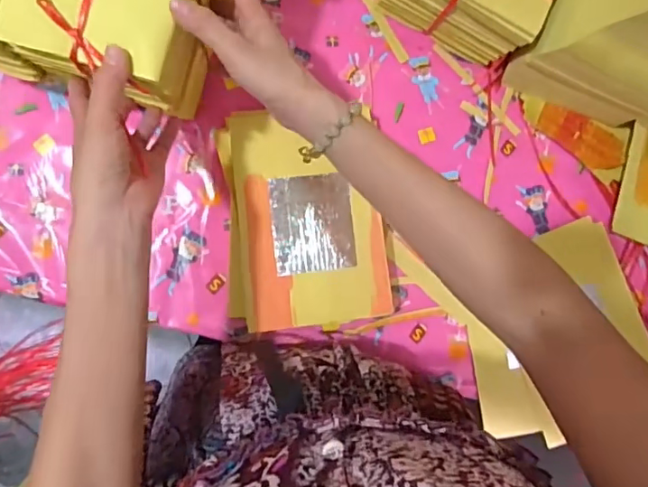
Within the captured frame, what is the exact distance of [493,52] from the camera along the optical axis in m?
0.597

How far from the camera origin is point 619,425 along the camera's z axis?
292 mm

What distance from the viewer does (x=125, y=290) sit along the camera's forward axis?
0.364 meters

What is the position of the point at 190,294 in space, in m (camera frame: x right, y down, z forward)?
(-0.154, 0.053, 0.623)

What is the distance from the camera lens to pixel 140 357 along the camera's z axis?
0.373 metres

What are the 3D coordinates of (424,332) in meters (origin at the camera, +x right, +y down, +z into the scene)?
(0.121, 0.100, 0.657)

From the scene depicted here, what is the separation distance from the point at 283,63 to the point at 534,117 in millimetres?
414

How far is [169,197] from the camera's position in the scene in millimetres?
607

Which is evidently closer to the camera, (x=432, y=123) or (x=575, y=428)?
(x=575, y=428)

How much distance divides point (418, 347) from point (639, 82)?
1.238 feet

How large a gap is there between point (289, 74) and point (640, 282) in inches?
21.62

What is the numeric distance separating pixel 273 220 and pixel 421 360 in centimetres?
24.9

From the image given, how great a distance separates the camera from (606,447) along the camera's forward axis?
0.980 ft

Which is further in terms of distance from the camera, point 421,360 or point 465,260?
point 421,360

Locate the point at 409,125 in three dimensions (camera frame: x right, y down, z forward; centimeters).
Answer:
(10.7, -15.1, 64.5)

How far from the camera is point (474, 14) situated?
538 millimetres

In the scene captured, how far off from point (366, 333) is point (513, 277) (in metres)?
0.312

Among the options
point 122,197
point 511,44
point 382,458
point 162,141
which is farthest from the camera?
point 511,44

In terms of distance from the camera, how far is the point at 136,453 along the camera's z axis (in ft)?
1.212

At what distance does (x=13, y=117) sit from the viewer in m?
0.586

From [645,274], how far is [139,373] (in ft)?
2.010

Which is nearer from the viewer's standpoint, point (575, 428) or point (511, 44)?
point (575, 428)

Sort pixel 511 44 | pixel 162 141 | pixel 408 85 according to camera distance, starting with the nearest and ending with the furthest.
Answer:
pixel 162 141 → pixel 511 44 → pixel 408 85
